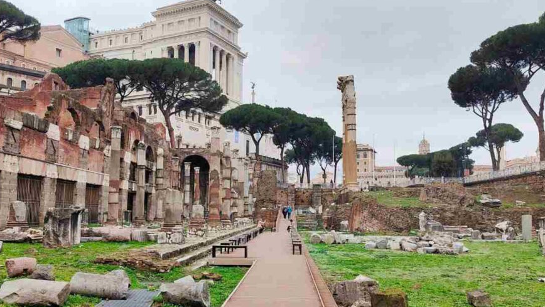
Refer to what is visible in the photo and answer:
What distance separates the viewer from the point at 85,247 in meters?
13.9

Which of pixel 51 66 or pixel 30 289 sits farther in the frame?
pixel 51 66

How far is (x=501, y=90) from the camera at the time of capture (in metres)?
47.6

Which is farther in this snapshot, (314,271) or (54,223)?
(54,223)

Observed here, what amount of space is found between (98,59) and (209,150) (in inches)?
696

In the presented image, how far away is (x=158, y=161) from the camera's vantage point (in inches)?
1540

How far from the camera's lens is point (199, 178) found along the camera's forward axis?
5571cm

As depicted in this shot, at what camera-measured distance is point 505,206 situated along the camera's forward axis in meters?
30.7

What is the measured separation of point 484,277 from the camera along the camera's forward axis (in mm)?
11063

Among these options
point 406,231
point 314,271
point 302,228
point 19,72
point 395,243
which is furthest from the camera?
point 19,72

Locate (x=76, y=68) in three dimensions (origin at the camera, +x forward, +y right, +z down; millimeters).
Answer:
(54879, -21064, -9194)

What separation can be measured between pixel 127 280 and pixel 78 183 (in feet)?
61.1

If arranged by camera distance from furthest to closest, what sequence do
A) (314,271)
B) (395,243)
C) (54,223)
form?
(395,243) → (54,223) → (314,271)

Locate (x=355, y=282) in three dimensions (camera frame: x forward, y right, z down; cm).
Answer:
(812, 131, 204)

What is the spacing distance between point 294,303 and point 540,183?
34.3m

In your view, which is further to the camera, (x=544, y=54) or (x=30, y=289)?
(x=544, y=54)

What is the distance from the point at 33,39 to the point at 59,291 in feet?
166

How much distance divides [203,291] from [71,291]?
1.92m

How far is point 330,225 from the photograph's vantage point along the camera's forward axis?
33139 mm

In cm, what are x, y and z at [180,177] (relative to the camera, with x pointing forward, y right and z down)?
(5100, -918, 244)

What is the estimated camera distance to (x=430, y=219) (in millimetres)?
28961

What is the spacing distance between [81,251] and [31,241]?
8.19ft

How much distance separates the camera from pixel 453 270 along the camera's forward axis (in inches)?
481
